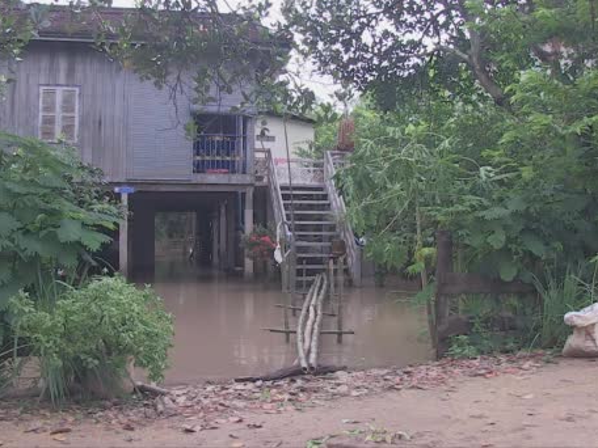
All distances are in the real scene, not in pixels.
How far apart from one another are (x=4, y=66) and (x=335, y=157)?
9098 millimetres

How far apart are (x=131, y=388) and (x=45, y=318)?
1.00 m

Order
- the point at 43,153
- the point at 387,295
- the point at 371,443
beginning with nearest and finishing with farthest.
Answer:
1. the point at 371,443
2. the point at 43,153
3. the point at 387,295

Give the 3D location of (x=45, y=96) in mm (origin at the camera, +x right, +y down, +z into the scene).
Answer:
(-6551, -3301, 18053)

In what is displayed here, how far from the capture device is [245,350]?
9.45 metres

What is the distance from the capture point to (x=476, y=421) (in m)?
4.72

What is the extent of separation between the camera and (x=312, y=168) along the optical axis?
20.7m

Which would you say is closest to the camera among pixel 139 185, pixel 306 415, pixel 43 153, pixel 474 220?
pixel 306 415

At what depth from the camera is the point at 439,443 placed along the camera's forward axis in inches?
166

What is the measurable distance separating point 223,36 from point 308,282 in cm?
1025

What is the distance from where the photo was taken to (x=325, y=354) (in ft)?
30.3

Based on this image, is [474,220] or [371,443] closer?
[371,443]

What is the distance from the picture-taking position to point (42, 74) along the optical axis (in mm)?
17912

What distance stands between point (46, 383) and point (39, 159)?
6.60 ft

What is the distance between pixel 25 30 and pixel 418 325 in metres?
7.32

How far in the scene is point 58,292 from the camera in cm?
583

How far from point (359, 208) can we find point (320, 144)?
18099 mm

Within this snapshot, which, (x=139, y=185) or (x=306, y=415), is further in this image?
(x=139, y=185)

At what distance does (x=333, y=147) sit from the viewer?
974 inches

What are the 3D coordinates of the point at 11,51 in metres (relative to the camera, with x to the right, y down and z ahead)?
(-2.94, -1.76, 7.13)

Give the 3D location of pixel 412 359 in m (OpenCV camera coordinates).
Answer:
(1.39, 1.67, 8.64)

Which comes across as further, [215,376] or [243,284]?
[243,284]

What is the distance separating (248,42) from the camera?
6.01m
